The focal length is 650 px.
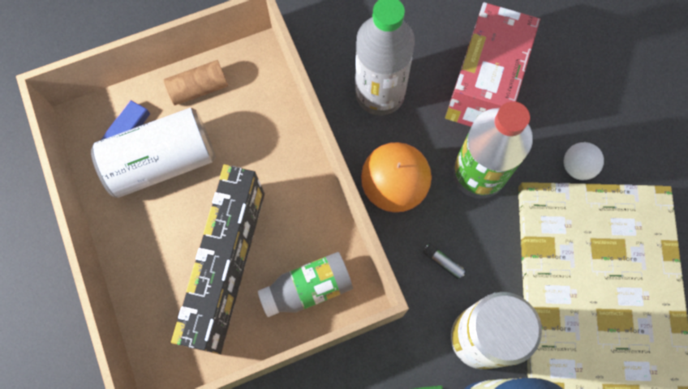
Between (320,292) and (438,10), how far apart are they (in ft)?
1.298

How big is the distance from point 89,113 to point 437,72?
428mm

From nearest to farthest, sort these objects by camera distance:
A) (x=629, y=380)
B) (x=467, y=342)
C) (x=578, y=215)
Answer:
(x=467, y=342)
(x=629, y=380)
(x=578, y=215)

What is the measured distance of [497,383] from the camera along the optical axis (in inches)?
22.04

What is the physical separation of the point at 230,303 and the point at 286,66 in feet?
0.986

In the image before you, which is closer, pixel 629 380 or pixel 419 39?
pixel 629 380

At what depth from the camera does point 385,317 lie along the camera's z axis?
2.098ft

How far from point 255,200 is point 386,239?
0.512ft

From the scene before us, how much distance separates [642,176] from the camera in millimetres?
759

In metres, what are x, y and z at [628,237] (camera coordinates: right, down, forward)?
(0.317, 0.047, 0.721)

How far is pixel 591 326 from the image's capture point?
69.3cm

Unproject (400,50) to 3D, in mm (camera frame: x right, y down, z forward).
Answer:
(57, -146, 655)

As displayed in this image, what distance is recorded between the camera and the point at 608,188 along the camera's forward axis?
0.737m

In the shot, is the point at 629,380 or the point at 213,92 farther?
the point at 213,92

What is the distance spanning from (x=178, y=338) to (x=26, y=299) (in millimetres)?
219

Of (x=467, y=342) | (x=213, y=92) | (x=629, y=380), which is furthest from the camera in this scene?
(x=213, y=92)

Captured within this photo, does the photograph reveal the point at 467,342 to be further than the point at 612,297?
No

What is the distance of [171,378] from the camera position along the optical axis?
2.276ft

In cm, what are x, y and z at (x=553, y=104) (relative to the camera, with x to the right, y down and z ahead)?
(25.5, -10.9, 78.6)

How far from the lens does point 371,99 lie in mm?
746

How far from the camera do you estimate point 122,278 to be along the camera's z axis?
72.5 centimetres

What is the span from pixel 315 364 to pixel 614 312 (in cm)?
32.8

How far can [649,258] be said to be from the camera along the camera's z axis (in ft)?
2.341
